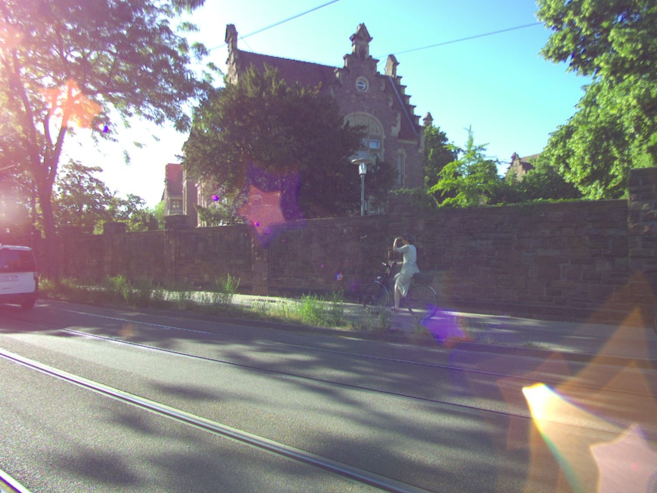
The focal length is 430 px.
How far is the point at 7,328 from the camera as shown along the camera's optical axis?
860 cm

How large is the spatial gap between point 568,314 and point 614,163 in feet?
35.9

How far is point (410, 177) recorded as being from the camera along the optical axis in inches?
1506

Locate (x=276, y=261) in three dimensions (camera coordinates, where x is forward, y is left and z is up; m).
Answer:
(13.00, 1.61, -0.44)

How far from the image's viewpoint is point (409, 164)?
125ft

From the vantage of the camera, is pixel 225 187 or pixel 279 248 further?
pixel 225 187

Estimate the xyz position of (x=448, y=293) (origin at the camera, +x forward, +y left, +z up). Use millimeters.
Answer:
(9996, -2739, -1045)

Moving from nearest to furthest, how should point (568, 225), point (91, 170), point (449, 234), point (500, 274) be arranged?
point (568, 225)
point (500, 274)
point (449, 234)
point (91, 170)

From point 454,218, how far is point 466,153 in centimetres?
3944

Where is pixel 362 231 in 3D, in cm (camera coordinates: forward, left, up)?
(1130, -88, 37)

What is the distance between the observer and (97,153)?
63.7 feet

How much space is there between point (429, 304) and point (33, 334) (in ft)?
26.0

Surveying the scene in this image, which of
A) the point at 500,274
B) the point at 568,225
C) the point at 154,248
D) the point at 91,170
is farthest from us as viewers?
the point at 91,170

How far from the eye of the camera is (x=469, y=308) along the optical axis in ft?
31.6

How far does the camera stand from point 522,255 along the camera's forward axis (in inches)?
362

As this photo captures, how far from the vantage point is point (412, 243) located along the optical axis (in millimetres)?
8888

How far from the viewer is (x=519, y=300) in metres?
9.20

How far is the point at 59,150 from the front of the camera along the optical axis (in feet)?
46.1

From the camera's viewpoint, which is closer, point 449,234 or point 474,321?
point 474,321

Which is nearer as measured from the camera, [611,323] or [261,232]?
[611,323]

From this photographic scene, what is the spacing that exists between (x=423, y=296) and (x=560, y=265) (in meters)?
2.74

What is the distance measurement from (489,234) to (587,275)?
1920 millimetres

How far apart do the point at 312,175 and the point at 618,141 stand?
38.3 feet
